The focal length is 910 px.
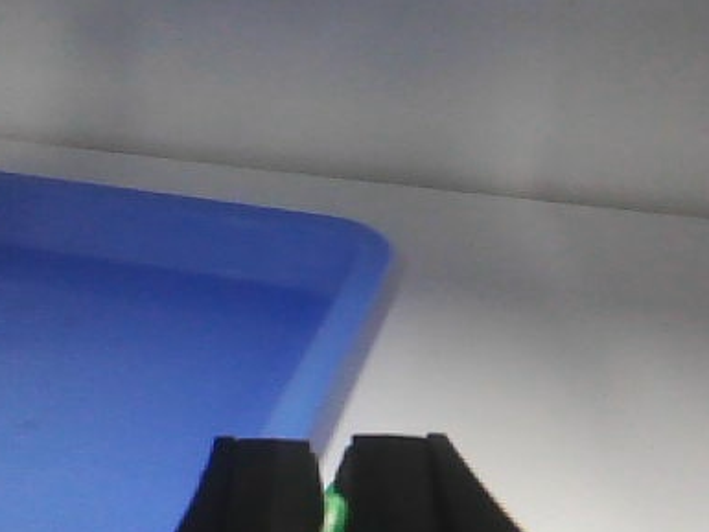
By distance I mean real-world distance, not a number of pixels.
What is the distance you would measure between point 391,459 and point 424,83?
44.5 centimetres

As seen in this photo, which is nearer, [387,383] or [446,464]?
[446,464]

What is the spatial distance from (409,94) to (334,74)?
47 millimetres

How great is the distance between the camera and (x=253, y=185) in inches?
21.61

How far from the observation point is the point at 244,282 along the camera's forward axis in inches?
16.85

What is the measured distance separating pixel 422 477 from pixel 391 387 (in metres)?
0.251

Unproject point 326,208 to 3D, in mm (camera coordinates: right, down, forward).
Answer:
(-16, -33, 518)

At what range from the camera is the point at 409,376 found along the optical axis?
0.371m

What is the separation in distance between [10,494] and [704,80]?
0.409 metres

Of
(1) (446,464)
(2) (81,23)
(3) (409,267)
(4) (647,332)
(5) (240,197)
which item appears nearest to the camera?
(1) (446,464)

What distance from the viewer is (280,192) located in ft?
1.767

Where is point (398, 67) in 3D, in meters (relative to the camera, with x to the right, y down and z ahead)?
(0.026, -0.118, 0.539)

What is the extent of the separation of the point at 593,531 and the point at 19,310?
0.255 metres

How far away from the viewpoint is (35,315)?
394mm

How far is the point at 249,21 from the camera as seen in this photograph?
21.48 inches

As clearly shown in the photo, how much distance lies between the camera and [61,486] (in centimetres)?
29.8

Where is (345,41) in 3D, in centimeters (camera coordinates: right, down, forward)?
(-0.6, -13.3, 53.9)

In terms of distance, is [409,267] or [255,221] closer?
[255,221]

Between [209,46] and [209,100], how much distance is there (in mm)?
34

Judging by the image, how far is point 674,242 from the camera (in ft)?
1.628

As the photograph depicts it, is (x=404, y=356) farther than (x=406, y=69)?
No

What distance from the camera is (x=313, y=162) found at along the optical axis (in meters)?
0.577

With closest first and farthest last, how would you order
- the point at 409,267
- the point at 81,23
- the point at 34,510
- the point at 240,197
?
the point at 34,510 → the point at 409,267 → the point at 240,197 → the point at 81,23
